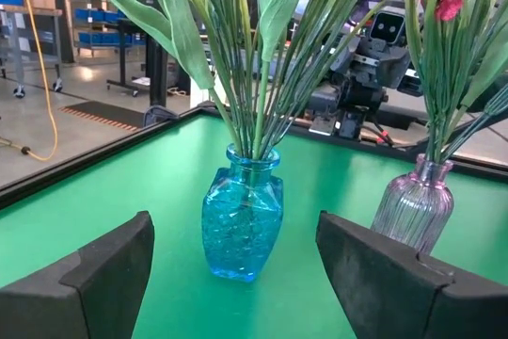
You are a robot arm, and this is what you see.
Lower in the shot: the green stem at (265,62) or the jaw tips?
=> In the shot, the jaw tips appear lower than the green stem at (265,62).
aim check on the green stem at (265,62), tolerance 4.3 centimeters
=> no
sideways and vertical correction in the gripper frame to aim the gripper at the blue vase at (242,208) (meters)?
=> The gripper should go 0.016 meters right and 0.059 meters down.
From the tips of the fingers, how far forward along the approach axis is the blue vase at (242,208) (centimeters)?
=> Still 13.1 centimeters.
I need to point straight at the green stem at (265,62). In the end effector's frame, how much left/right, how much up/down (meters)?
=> Go 0.027 meters right and 0.055 meters up.
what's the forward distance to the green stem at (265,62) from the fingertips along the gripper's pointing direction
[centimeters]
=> That'd be 12.2 centimeters.
